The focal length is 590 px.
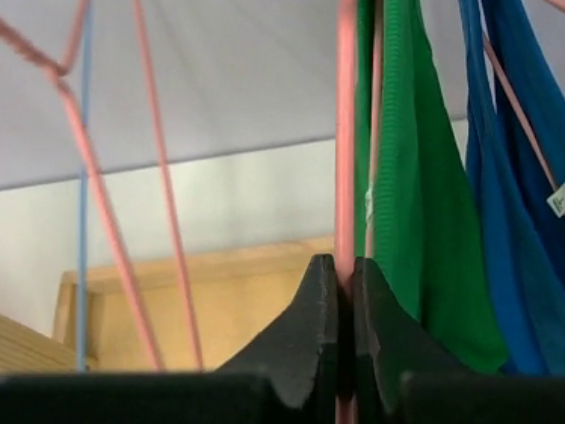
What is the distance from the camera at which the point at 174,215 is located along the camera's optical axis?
2.476 feet

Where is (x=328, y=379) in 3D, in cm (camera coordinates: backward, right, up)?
(-7.7, 0.6, -2.2)

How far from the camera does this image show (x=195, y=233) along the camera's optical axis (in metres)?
0.750

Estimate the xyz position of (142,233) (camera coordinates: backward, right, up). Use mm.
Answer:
(-767, -172, -26)

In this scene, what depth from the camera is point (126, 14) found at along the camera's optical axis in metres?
0.568

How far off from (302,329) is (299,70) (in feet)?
1.897

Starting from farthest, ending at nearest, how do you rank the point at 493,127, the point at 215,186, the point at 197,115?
the point at 215,186
the point at 197,115
the point at 493,127

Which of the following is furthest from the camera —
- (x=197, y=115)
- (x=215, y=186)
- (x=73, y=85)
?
(x=215, y=186)

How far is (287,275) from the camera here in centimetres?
69.0

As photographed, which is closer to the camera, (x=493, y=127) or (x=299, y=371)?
(x=299, y=371)

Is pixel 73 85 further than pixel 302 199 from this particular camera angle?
No

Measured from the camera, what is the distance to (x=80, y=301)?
0.685 meters

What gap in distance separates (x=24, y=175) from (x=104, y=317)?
0.242m

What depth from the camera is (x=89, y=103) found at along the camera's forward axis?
27.12 inches

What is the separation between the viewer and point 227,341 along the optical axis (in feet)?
2.202

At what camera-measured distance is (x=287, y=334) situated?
0.095 metres

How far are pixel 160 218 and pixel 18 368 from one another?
0.868 ft

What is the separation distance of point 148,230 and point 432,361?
0.711 m

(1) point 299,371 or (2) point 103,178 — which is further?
(2) point 103,178

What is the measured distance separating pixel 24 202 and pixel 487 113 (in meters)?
0.683

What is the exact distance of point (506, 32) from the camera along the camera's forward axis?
0.291m

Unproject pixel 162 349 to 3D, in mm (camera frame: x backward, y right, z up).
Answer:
(-684, -132, -152)

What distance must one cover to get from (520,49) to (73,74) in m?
0.493
